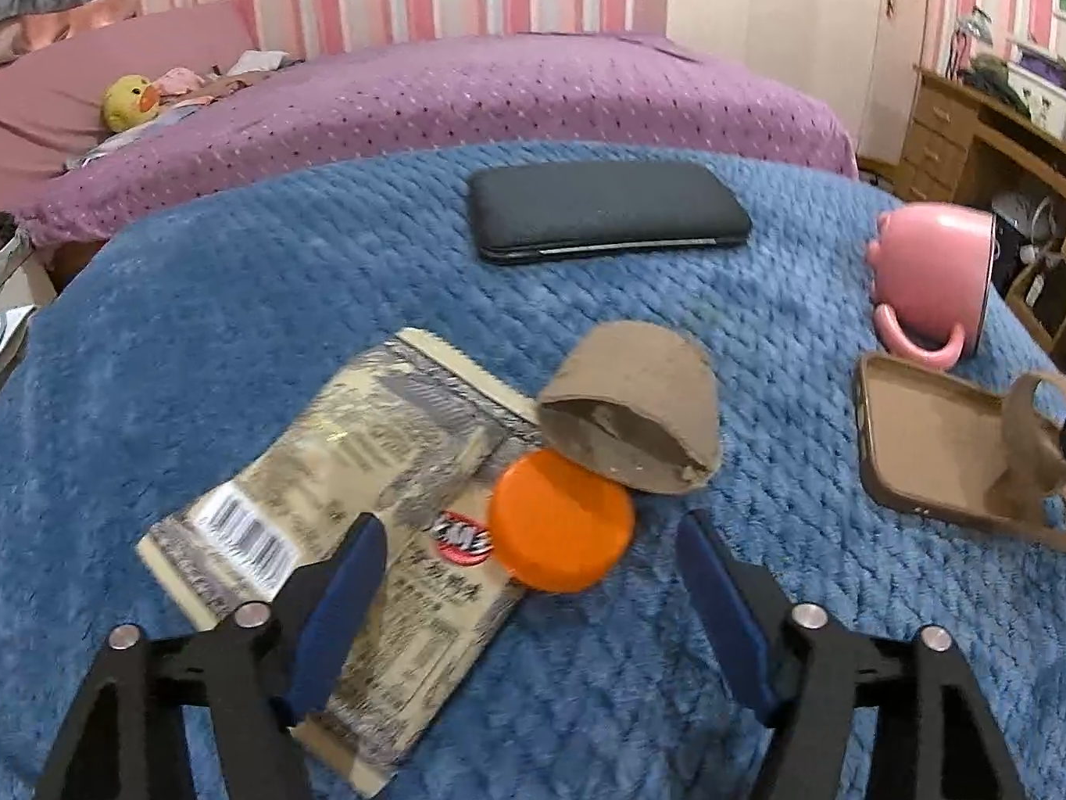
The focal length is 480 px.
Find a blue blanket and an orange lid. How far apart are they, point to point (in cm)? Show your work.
Blue blanket: pixel (217, 338), depth ≈ 19.4 cm
Orange lid: pixel (563, 521), depth ≈ 12.1 cm
Difference across the image ≈ 16.7 cm
Depth difference = 19.4 − 12.1 = 7.3 cm
Straight-line distance = √(difference across the image² + depth difference²) = √(16.7² + 7.3²) = 18.2 cm
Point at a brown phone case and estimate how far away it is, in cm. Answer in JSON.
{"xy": [936, 447], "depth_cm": 14.4}
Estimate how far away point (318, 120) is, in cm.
72.3
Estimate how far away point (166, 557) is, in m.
0.102
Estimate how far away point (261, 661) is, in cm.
6.1
